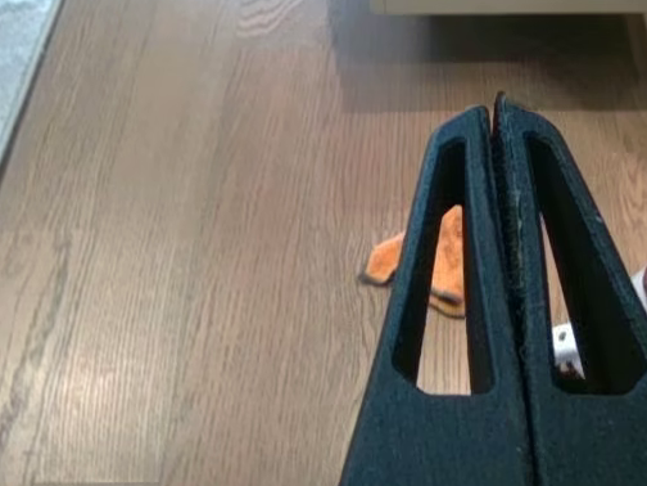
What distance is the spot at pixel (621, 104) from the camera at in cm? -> 107.4cm
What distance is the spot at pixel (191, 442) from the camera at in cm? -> 89.0cm
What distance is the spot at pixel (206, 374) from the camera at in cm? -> 92.6cm
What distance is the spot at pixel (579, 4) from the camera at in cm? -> 100.4cm
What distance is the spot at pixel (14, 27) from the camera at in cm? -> 122.2cm
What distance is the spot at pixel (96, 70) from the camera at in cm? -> 117.4cm
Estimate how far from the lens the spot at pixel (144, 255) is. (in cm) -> 101.3cm
